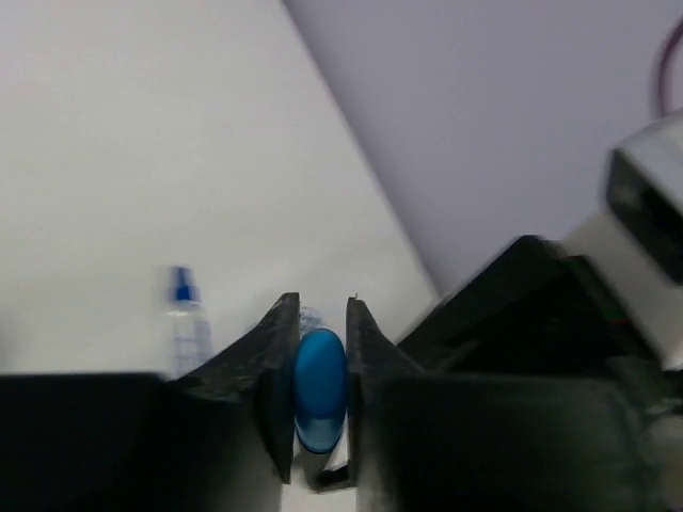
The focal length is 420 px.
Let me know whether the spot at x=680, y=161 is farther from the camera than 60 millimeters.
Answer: Yep.
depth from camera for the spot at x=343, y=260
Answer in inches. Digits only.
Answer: 25.7
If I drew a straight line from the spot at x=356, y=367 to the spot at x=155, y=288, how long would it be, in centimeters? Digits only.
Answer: 38.9
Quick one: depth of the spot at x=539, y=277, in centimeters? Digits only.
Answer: 15.4
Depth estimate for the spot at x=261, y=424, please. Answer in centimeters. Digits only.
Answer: 6.7
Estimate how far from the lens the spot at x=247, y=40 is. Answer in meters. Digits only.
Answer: 0.671
